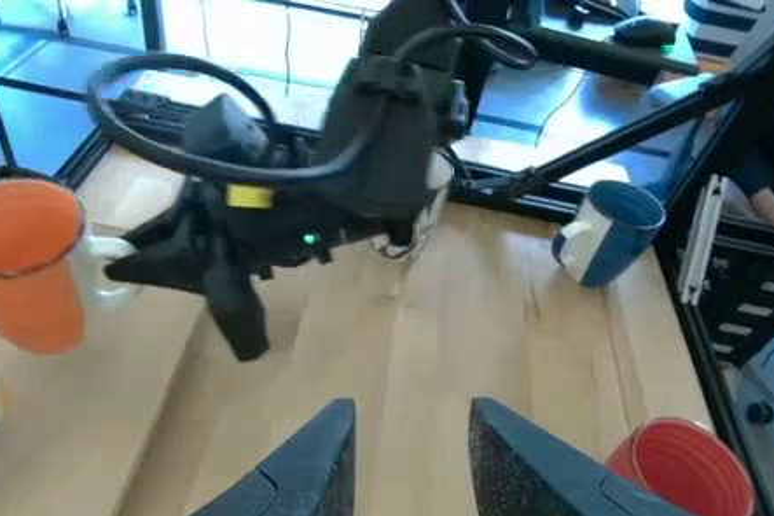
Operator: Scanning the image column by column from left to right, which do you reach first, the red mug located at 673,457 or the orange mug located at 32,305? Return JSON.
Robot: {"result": "the orange mug"}
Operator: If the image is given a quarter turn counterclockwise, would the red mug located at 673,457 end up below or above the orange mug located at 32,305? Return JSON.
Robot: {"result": "above"}
